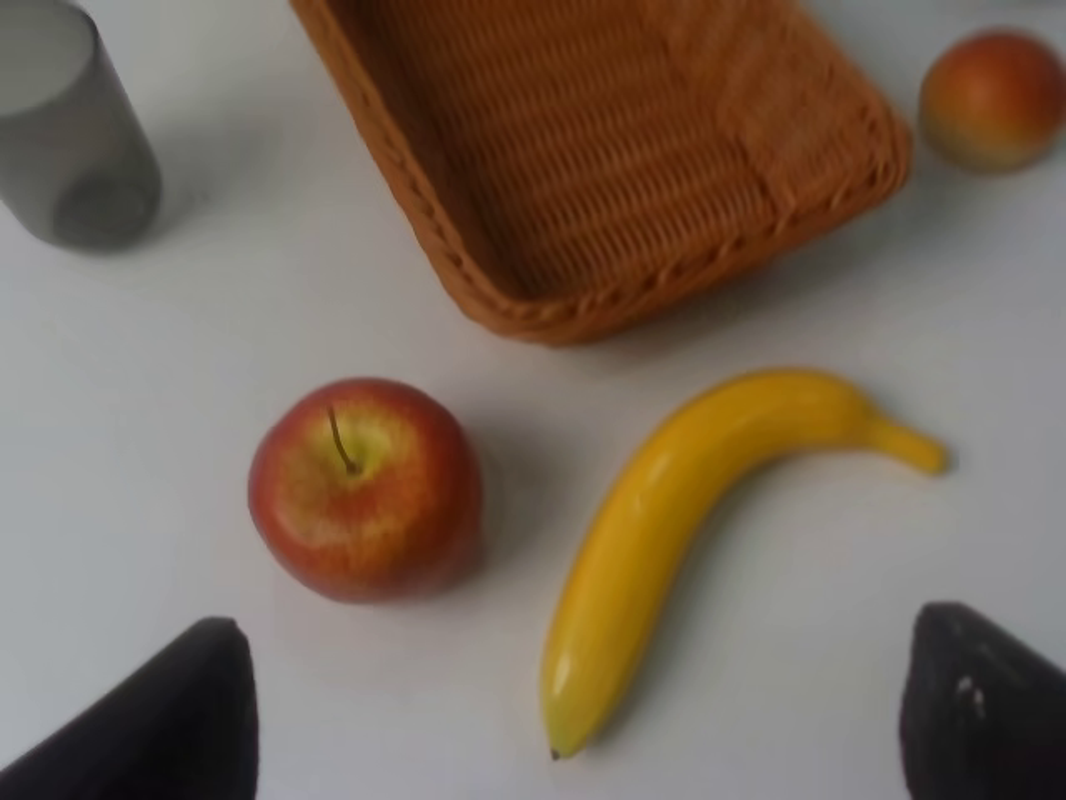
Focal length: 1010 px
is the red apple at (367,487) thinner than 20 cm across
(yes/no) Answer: Yes
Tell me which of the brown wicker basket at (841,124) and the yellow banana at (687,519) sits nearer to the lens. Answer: The yellow banana
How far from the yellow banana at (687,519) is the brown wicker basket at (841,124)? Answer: 19.6 cm
